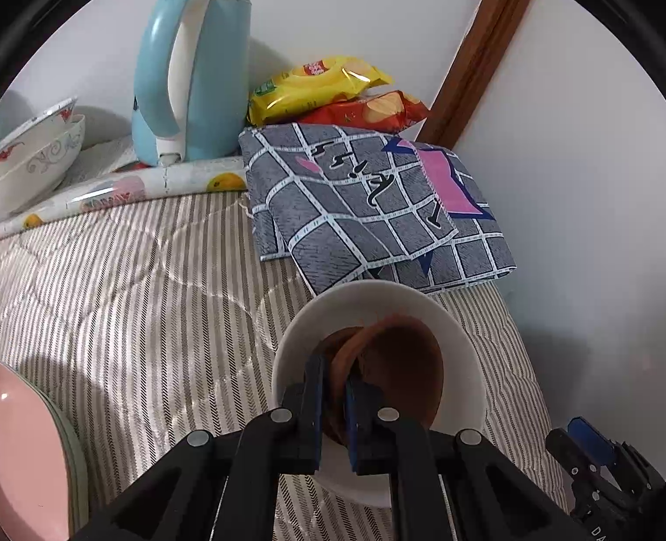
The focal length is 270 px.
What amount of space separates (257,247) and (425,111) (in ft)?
0.90

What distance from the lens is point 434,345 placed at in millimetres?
125

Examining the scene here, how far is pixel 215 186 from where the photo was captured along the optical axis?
0.755 feet

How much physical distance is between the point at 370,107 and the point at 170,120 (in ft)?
0.66

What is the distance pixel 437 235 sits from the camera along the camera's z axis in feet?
0.79

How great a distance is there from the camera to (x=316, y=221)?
17.1 centimetres

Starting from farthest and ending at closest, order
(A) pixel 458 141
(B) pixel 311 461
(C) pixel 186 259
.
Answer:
1. (A) pixel 458 141
2. (C) pixel 186 259
3. (B) pixel 311 461

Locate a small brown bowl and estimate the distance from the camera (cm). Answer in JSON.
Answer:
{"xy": [397, 366], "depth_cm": 13.3}

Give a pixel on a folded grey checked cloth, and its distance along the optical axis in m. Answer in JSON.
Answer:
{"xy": [371, 209], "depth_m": 0.227}

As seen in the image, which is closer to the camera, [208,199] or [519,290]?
[208,199]

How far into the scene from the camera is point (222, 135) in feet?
0.81

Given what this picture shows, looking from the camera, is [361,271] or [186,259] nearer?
[361,271]

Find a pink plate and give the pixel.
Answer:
(22, 463)

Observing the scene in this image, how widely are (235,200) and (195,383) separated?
0.17 metres

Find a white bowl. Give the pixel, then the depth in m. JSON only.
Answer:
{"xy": [462, 358], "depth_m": 0.144}

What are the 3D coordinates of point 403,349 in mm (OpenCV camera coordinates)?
(36, 40, 130)

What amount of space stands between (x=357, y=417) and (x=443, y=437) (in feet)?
0.09

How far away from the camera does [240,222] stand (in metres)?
0.23

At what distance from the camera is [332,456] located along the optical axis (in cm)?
10.5

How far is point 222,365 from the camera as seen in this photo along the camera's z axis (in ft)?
0.51

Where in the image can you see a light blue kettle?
[188, 79]

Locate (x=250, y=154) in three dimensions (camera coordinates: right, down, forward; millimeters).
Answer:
(-68, -98, 202)
